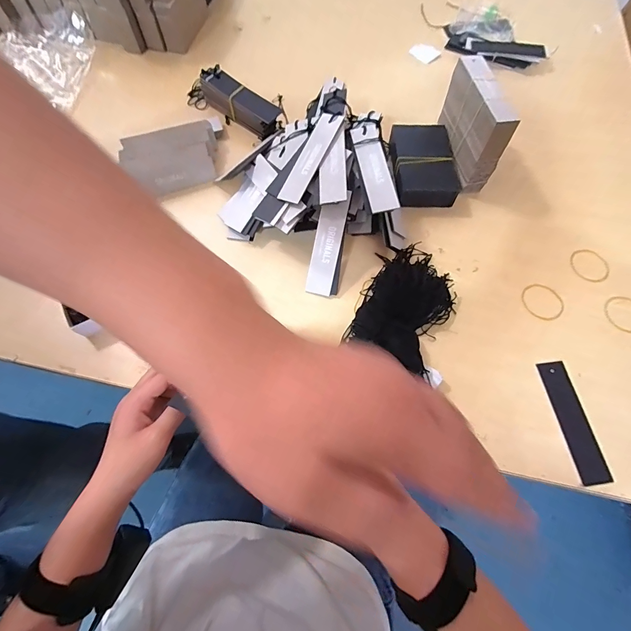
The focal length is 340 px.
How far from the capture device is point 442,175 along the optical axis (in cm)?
46.0

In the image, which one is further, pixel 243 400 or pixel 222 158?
pixel 222 158

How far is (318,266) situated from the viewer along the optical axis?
415mm

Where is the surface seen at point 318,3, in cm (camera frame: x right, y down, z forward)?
(0.5, -62.1, 67.9)

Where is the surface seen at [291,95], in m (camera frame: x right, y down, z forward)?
(-0.039, -0.365, 0.565)

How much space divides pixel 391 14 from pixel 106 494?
0.90 metres

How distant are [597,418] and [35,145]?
0.51m

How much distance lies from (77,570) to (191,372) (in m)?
0.29

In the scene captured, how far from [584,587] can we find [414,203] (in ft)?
3.61

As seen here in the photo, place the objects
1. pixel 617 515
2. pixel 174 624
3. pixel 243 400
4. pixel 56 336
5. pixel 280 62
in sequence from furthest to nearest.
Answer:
pixel 617 515 > pixel 280 62 > pixel 56 336 > pixel 174 624 > pixel 243 400

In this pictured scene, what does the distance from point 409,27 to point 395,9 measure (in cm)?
6.8

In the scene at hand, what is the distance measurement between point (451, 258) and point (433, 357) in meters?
0.14

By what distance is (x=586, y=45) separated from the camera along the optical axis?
639 mm

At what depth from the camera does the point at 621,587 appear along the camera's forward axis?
33.93 inches

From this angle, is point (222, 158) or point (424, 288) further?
point (222, 158)

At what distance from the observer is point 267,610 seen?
36.2 centimetres

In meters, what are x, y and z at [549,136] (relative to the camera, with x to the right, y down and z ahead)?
(0.362, -0.278, 0.528)

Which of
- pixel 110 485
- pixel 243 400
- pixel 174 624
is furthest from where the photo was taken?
pixel 174 624

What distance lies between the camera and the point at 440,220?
46.7 cm

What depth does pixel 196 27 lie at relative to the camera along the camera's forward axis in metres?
0.61

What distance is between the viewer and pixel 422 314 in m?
0.40

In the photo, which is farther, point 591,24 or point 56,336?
point 591,24

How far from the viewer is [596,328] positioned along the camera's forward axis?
0.41 meters
